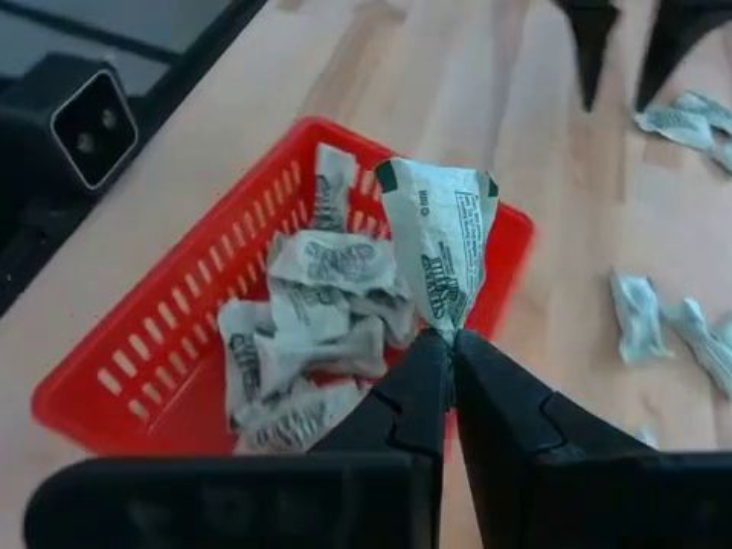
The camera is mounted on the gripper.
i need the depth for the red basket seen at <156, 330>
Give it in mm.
181

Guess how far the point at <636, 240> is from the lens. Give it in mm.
279

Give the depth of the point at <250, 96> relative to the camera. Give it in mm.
306

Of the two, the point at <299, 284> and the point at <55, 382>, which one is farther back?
point at <299, 284>

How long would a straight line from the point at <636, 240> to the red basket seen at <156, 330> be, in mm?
255

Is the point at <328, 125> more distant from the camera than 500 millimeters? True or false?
False

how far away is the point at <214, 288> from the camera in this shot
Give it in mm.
202

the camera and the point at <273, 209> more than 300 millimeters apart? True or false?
False

